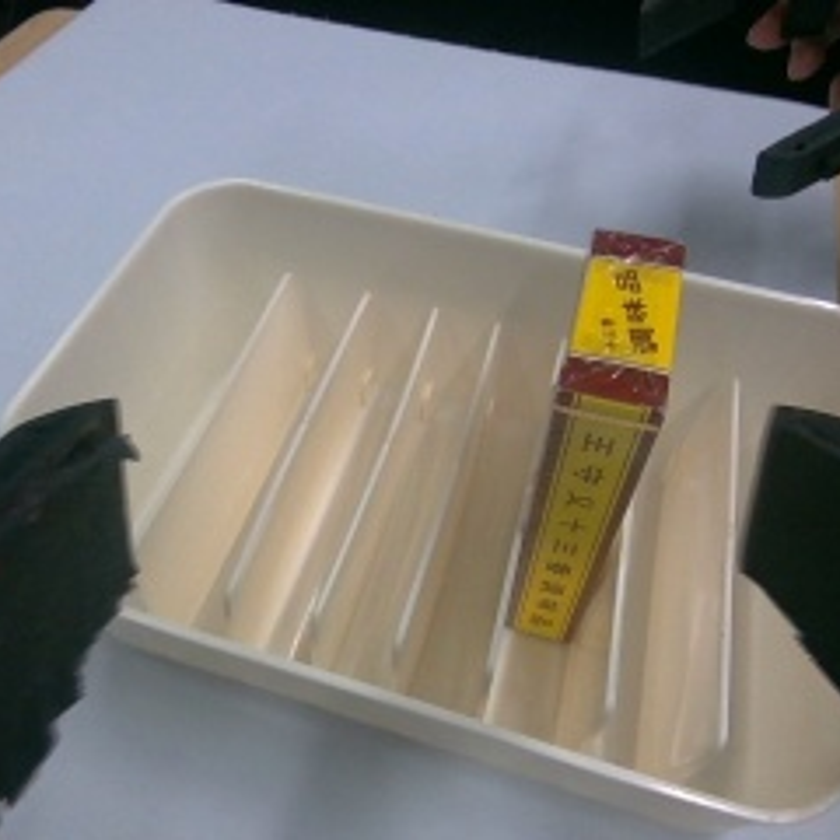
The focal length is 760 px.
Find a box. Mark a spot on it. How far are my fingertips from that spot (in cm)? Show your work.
Where the fingertips would meet: pixel (432, 471), depth ≈ 11.4 cm
Box: pixel (334, 523), depth ≈ 28.1 cm
Forward = object depth − fingertip depth = 28.1 − 11.4 = 16.7 cm
Right of the fingertips ≈ -2.2 cm
Down from the fingertips ≈ 3.0 cm
Straight-line distance = √(forward² + right² + down²) = √(16.7² + (-2.2)² + 3.0²) = 17.1 cm
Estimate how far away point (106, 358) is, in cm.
23.5
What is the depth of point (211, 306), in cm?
28.7
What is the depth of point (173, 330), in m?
0.269
